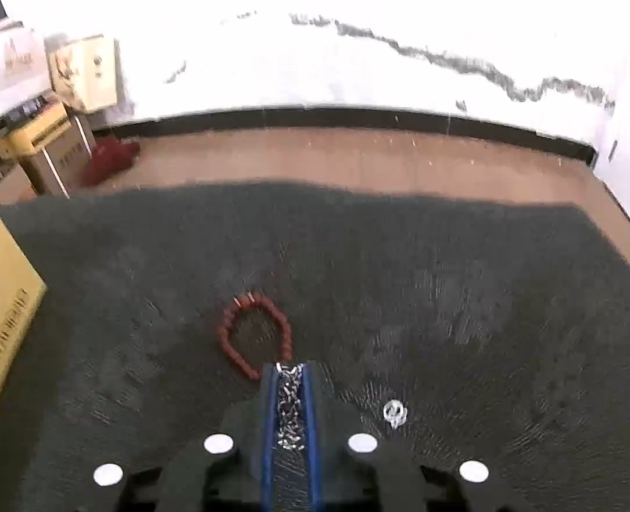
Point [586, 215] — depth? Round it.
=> 14 inches
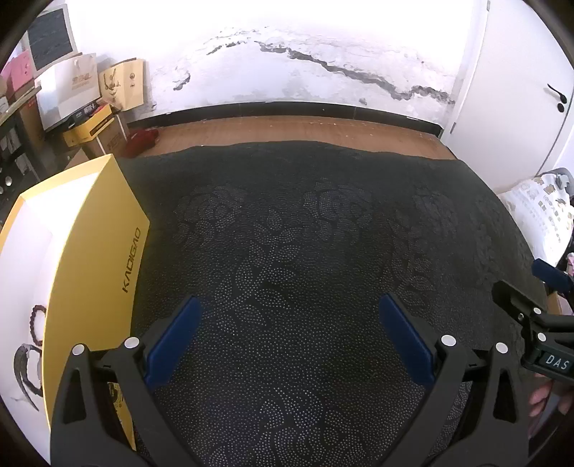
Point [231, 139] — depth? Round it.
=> 45 inches
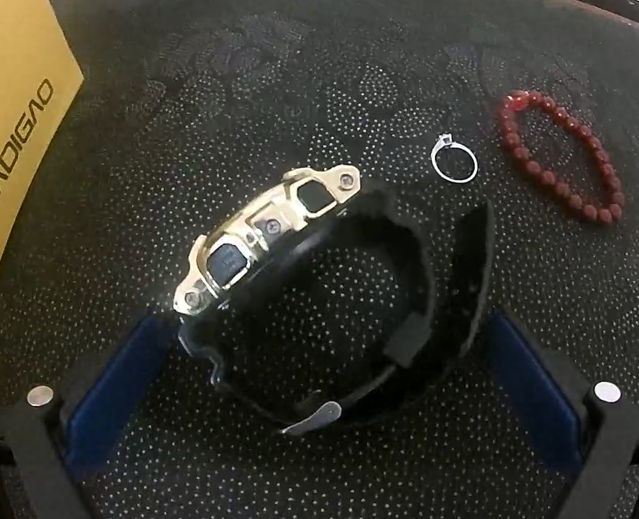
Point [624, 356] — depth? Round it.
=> 4 inches
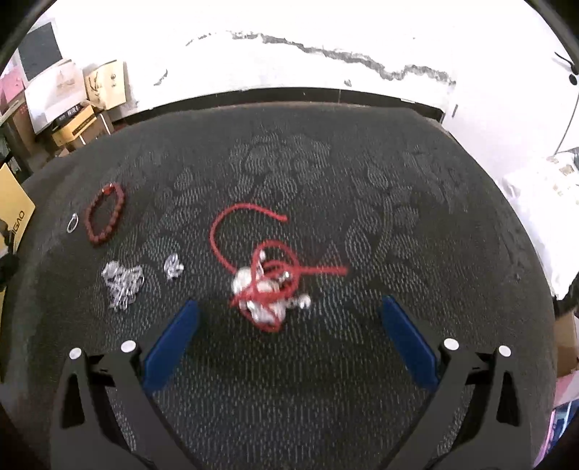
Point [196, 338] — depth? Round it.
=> 4 inches
